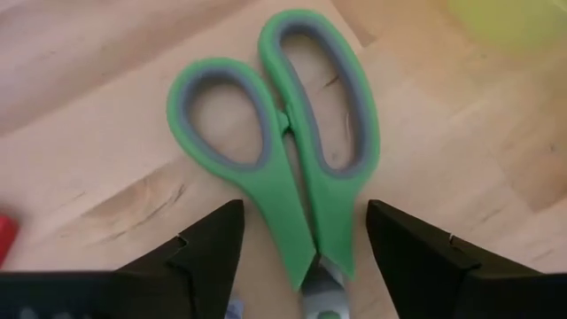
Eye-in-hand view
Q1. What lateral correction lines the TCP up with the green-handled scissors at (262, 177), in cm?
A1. left: 1.7

